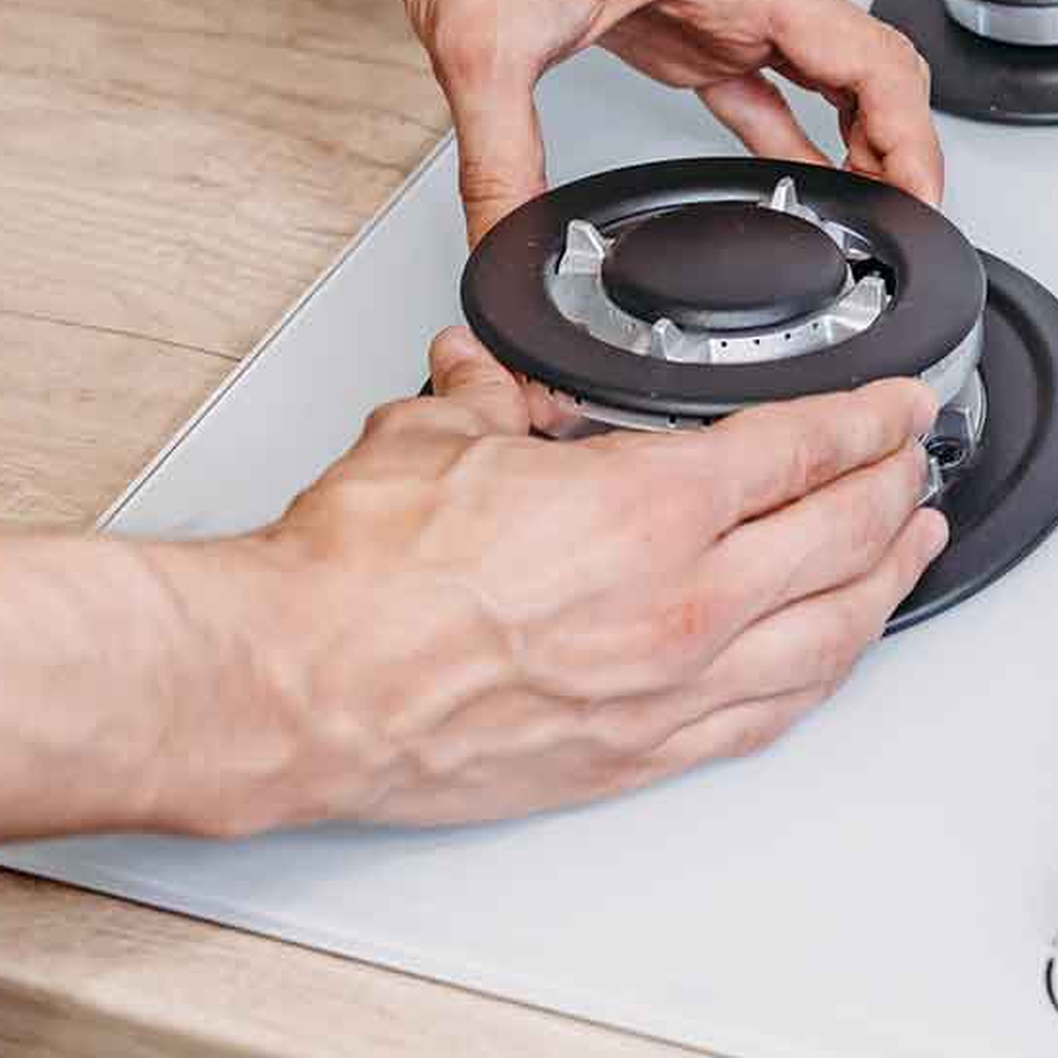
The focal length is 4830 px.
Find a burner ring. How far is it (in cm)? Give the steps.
Location: (754, 359)
Edge pixels: (465, 295), (985, 295)
Size in the image = 985 − 465 = 520 px
Real size ≈ 12.3 cm
Distance = focal length × real size ÷ size in the image = 4830 × 12.3 ÷ 520 = 114.2 cm
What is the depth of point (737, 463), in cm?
109.4
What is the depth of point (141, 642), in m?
1.04
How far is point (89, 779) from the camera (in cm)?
103.5
